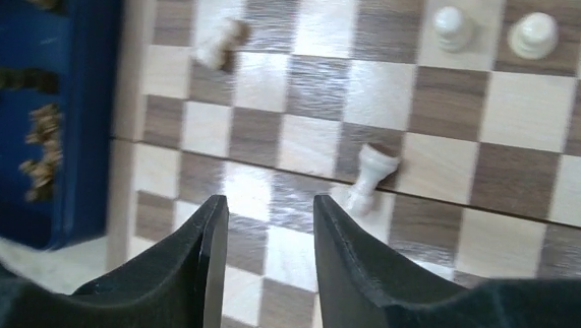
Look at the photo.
Given the spot at pixel (346, 206) and the spot at pixel (456, 12), the farther one from the lens is the spot at pixel (346, 206).
Given the spot at pixel (306, 109) and the spot at pixel (126, 202), the farther one from the lens is the spot at pixel (126, 202).
Given the spot at pixel (199, 250) and the spot at pixel (369, 208), the farther one from the lens is the spot at pixel (369, 208).
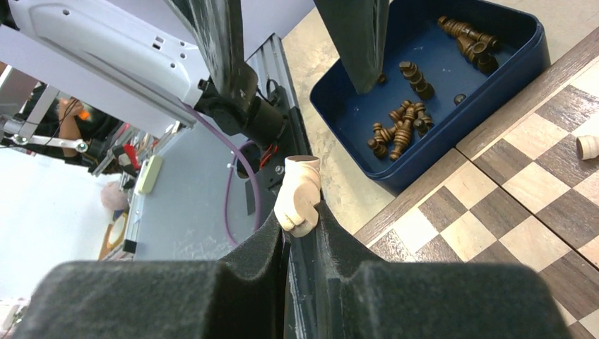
Given the spot at pixel (559, 144) and the spot at pixel (34, 173), the farther one from the lens is the spot at pixel (34, 173).
Given the spot at pixel (443, 63) and the spot at pixel (172, 219), the farther one from the lens is the spot at pixel (172, 219).
Given the spot at pixel (87, 195) and the spot at pixel (229, 185), the farther one from the lens is the spot at pixel (87, 195).
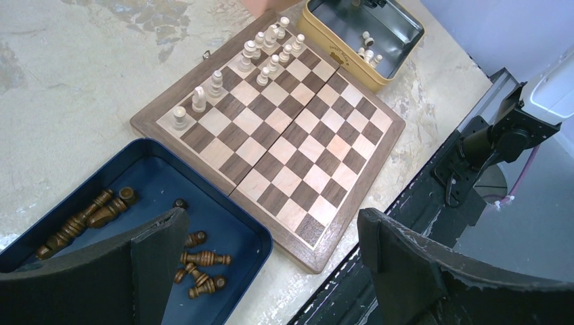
Given the spot at pixel (482, 278) and the spot at pixel (87, 158), the farther one from the lens is the spot at pixel (87, 158).
Given the spot at pixel (432, 269) and the spot at pixel (94, 158), the farther one from the lens is the spot at pixel (94, 158).
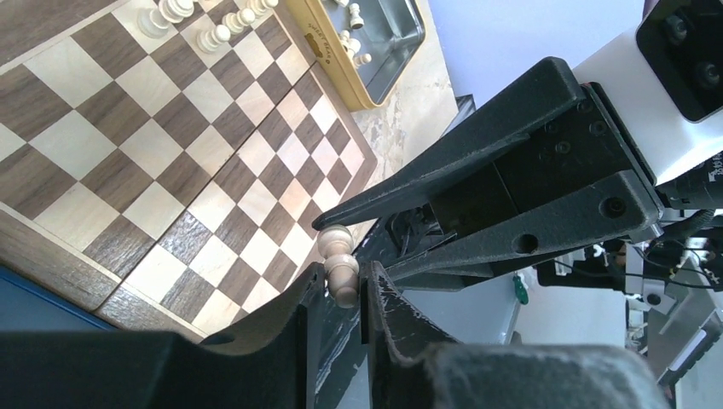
Given the spot at pixel (441, 316) and the spot at pixel (111, 240), the farther one from the lens is the spot at pixel (441, 316).
Given the spot at pixel (589, 259) and the spot at pixel (306, 123), the farther one from the lens is the spot at pixel (589, 259).
